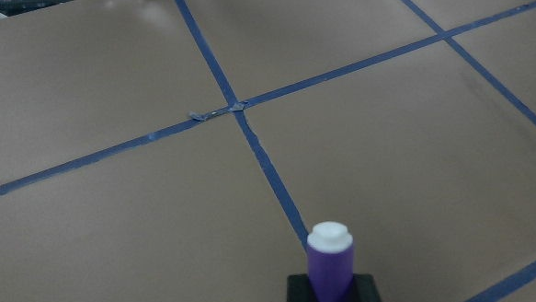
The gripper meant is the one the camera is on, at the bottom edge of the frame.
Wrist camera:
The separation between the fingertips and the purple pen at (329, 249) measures 3.4 centimeters.
